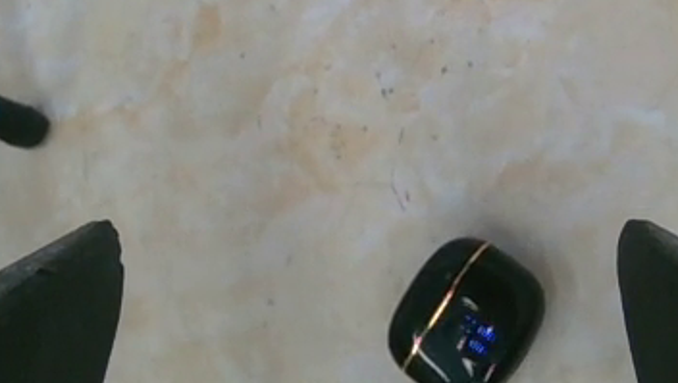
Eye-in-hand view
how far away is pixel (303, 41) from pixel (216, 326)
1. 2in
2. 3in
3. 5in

3

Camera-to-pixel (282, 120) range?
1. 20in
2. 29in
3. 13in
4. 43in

3

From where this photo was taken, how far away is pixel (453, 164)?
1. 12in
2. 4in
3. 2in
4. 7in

1

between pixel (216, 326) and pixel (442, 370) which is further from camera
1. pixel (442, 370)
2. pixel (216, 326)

2

